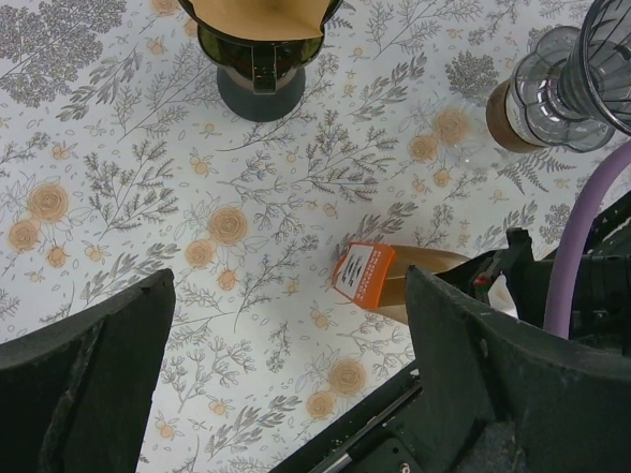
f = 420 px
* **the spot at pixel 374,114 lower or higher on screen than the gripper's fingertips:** higher
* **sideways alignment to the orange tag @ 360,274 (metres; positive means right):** 0.056
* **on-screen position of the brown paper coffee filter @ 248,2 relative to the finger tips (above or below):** above
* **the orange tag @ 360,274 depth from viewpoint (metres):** 0.341
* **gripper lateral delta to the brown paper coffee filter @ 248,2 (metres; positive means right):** -0.026
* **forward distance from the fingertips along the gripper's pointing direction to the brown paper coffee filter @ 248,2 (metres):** 0.192
